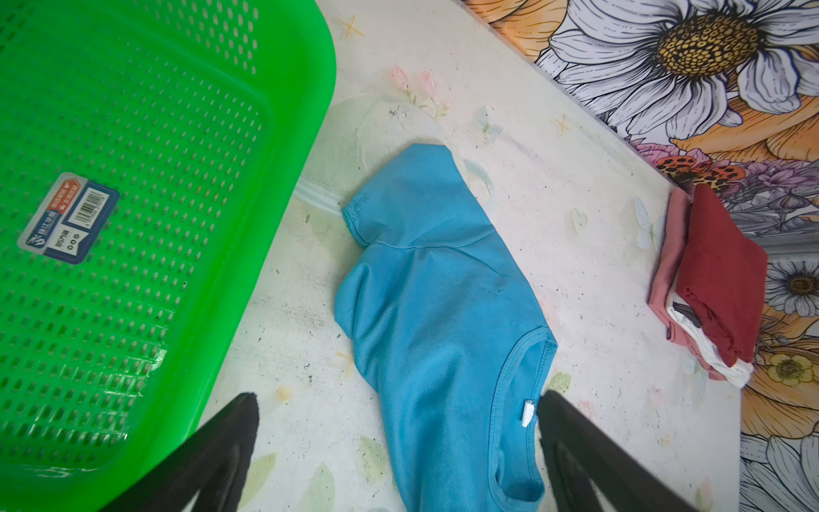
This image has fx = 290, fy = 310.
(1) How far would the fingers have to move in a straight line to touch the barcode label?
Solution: I'd put it at 26.8 cm.
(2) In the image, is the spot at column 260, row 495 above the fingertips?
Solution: No.
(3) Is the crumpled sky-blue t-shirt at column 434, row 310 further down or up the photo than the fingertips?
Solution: The crumpled sky-blue t-shirt at column 434, row 310 is further up in the photo.
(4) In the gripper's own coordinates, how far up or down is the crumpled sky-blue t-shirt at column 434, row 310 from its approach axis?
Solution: It's 8.9 cm down in the gripper's frame.
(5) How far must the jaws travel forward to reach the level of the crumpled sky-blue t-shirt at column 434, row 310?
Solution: Roughly 16.1 cm ahead of the tips.
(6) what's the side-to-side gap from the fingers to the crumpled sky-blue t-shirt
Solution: My estimate is 3.7 cm right.
